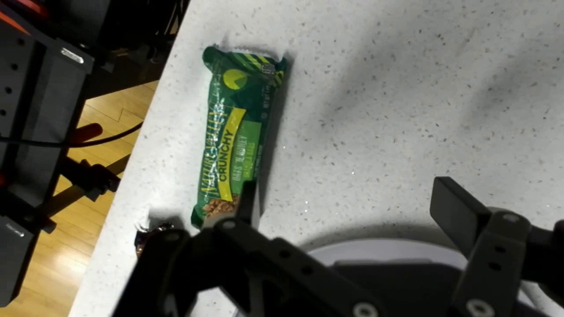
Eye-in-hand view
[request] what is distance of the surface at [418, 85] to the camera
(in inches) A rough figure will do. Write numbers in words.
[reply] eight inches
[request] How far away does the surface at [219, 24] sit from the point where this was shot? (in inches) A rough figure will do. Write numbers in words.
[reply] eight inches
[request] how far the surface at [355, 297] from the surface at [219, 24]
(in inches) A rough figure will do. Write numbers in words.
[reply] seven inches
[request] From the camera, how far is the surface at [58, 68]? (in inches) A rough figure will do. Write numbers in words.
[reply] twelve inches
